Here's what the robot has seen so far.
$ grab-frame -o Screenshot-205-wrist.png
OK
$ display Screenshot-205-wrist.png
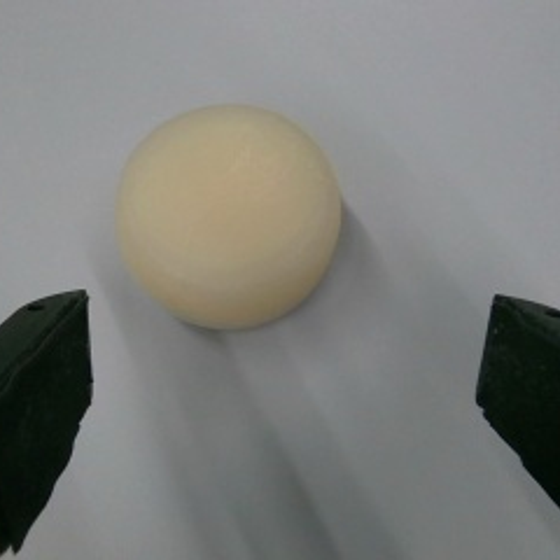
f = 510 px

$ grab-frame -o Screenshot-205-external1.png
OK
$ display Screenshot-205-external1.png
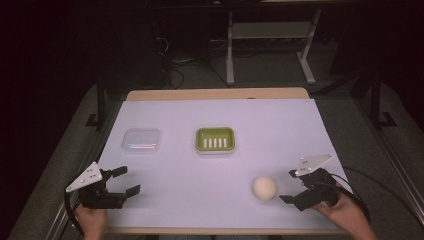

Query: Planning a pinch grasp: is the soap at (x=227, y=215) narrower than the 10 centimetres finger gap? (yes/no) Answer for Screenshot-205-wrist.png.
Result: Yes.
